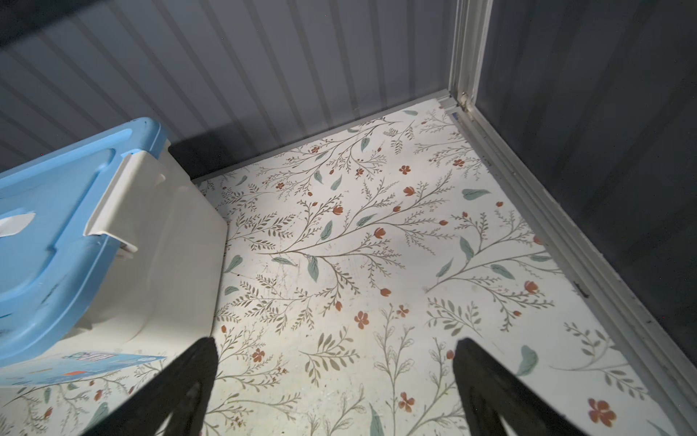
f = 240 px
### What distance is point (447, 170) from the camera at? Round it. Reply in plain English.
The distance between the lens and point (447, 170) is 35 cm.

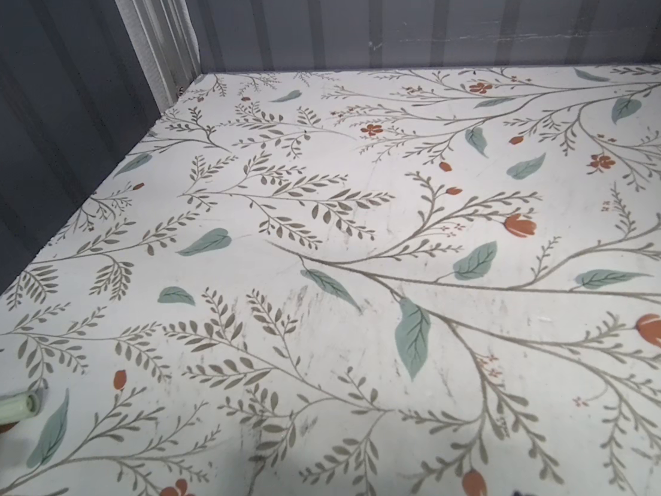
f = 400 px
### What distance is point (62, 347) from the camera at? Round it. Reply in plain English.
The distance between the lens and point (62, 347) is 19 cm.

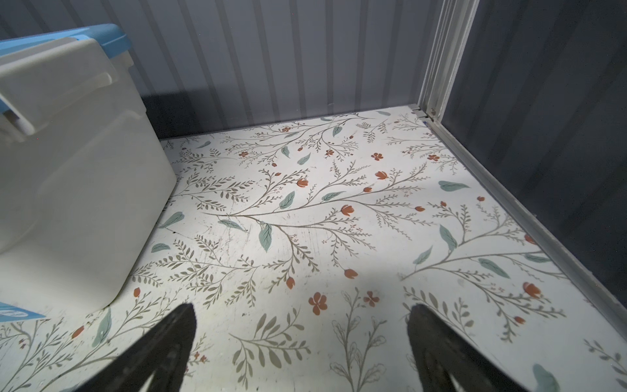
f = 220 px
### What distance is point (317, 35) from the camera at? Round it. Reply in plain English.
The distance between the lens and point (317, 35) is 37 cm.

